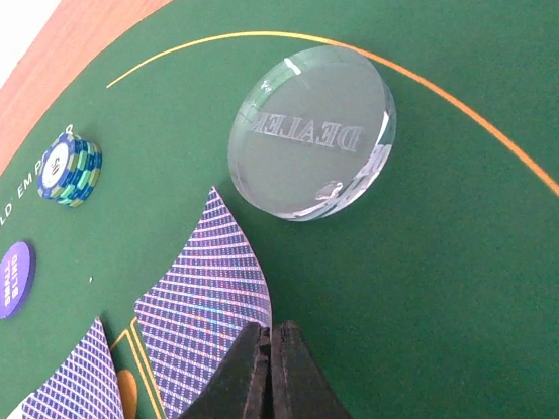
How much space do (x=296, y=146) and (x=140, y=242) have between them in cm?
9.1

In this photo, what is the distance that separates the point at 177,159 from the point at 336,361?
11.3 centimetres

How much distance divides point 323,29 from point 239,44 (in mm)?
45

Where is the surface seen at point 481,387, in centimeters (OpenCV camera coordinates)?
(4.5, 4.0, 8.9)

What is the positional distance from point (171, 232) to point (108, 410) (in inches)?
2.85

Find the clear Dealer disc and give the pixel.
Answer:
(309, 131)

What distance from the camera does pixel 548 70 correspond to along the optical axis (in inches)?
3.90

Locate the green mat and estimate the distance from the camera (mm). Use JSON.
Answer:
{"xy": [451, 298], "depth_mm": 98}

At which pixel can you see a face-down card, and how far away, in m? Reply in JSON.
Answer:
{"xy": [209, 298], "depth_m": 0.130}

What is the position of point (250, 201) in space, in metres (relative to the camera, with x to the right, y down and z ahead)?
(-0.010, -0.003, 0.134)

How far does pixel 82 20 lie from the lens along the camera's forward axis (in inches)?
12.04

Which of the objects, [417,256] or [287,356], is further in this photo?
[417,256]

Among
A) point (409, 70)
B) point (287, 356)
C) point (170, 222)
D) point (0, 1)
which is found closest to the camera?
point (287, 356)

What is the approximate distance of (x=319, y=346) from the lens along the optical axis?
0.114 m

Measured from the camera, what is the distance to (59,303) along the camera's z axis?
20.3 cm

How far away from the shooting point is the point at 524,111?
100 millimetres

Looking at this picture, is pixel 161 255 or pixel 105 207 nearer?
pixel 161 255

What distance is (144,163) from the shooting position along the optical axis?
0.636ft

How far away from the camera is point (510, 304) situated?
90 millimetres

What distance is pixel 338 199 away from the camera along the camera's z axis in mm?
118
